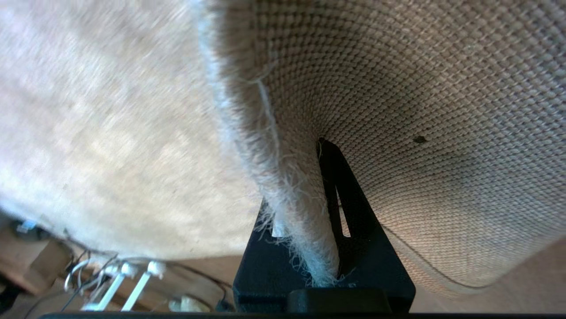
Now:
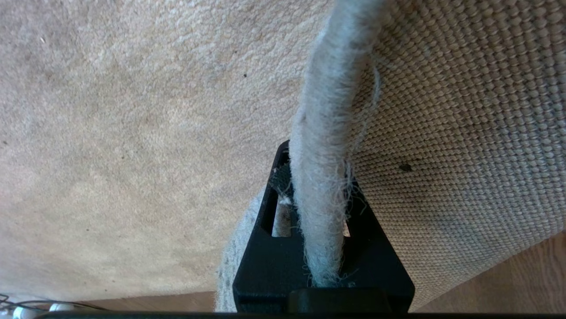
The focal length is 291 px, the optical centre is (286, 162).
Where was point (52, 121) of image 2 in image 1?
[143, 85]
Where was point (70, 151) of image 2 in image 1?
[159, 114]
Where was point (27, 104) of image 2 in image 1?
[123, 71]
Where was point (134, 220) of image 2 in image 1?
[214, 179]
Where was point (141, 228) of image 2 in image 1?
[220, 188]
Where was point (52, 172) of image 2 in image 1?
[145, 135]
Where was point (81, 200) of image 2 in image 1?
[169, 161]
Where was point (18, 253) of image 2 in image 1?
[122, 214]
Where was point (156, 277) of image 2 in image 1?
[234, 236]
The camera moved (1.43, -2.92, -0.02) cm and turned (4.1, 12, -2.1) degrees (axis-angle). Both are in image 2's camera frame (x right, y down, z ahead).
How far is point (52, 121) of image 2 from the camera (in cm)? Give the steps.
Same point in image 1: (143, 85)
Lens distortion: small
Without the rotation = (143, 85) rotated by (-4.1, -12, 2.1) degrees = (64, 91)
Parallax in y = 91 − 121 = -30 px
Pixels from centre = 91 − 162 = -71 px
Depth = (focal length × move down − pixels from centre × move ahead) ÷ parallax = (291 × (-2.92) − (-71) × (-0.02)) ÷ (-30) = (-849.72 − 1.42) ÷ (-30) = -851.14 ÷ (-30) = 28.4 cm
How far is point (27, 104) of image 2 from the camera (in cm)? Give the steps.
Same point in image 1: (123, 71)
Lens distortion: small
Without the rotation = (123, 71) rotated by (-4.1, -12, 2.1) degrees = (40, 73)
Parallax in y = 73 − 104 = -31 px
Pixels from centre = 73 − 162 = -89 px
Depth = (focal length × move down − pixels from centre × move ahead) ÷ parallax = (291 × (-2.92) − (-89) × (-0.02)) ÷ (-31) = (-849.72 − 1.78) ÷ (-31) = -851.5 ÷ (-31) = 27.5 cm
